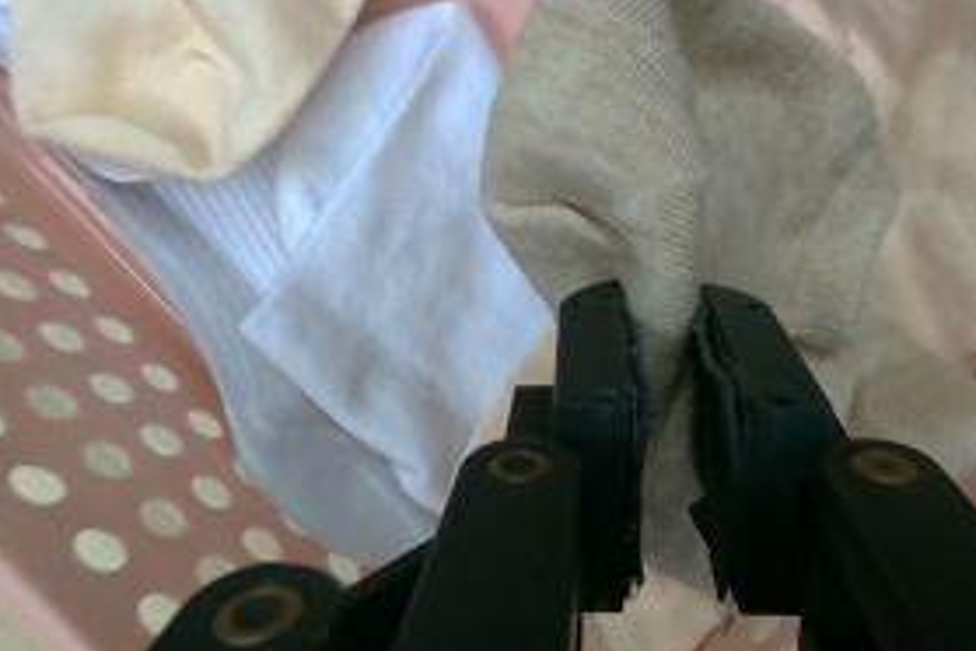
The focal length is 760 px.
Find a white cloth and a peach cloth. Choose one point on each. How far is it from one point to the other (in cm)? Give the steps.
White cloth: at (362, 281), depth ≈ 16.3 cm
Peach cloth: at (173, 12), depth ≈ 16.2 cm
Difference across the image ≈ 7.1 cm
Depth difference = 16.3 - 16.2 = 0.1 cm
Total distance = √(difference across the image² + depth difference²) = √(7.1² + 0.1²) = 7.1 cm
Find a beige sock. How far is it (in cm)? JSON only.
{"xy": [687, 145], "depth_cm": 10.5}
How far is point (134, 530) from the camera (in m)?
0.133
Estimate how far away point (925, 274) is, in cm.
17.5
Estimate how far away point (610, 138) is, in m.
0.106
